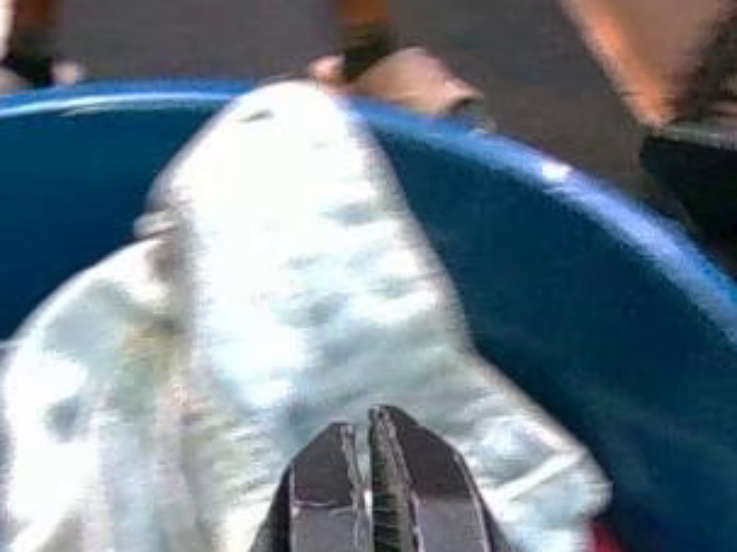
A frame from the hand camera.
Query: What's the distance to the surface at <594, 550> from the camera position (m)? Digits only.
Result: 0.298
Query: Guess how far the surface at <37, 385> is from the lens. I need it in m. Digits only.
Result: 0.240
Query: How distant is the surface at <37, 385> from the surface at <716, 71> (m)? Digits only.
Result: 0.264
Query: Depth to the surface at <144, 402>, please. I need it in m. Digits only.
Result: 0.252
